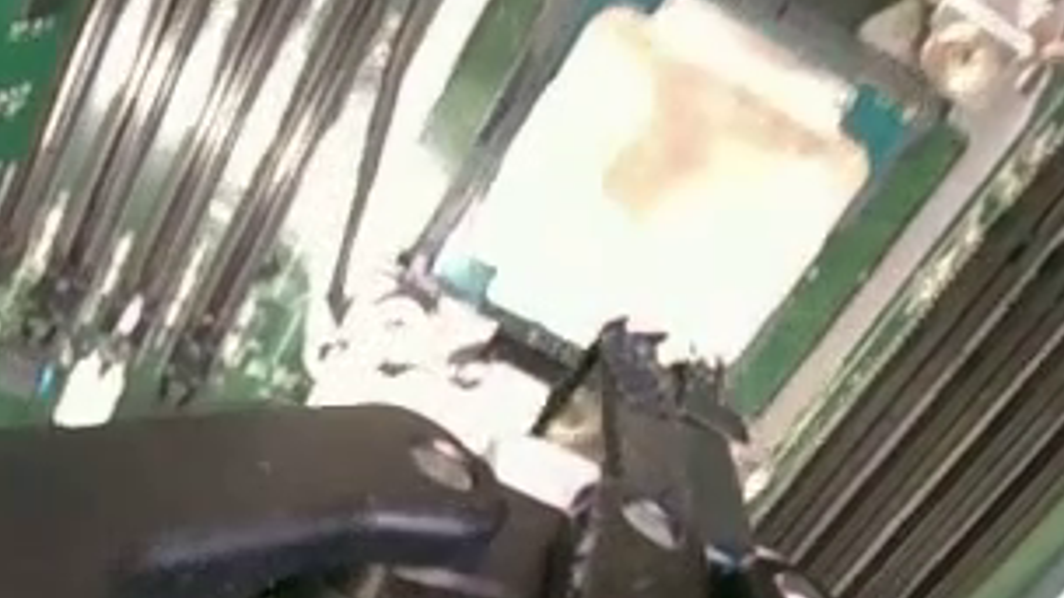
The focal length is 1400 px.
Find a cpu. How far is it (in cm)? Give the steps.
Location: (684, 204)
Endpoints: (578, 337), (769, 36)
Apparent size = √((769 − 578)² + (337 − 36)²) = 356 px
Actual size ≈ 4.8 cm
Distance from the camera = focal length × actual size ÷ apparent size = 1400 × 4.8 ÷ 356 = 18.9 cm
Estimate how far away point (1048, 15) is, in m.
0.178
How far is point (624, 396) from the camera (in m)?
0.151
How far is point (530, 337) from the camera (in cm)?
20.2
